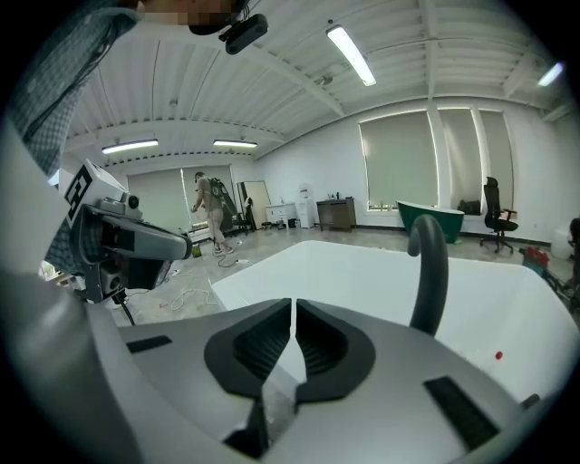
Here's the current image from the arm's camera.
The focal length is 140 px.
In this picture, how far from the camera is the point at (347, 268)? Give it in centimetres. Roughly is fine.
86 cm from the camera.
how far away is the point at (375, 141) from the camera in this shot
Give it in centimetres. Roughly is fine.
Estimated at 264 cm.
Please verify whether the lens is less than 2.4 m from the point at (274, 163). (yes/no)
No
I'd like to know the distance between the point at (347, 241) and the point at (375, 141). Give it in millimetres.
Roughly 2522 mm in a straight line.
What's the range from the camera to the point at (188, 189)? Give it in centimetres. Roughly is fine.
The camera is 401 cm from the point at (188, 189).
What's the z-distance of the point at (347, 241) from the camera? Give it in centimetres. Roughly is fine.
Looks like 265 cm.
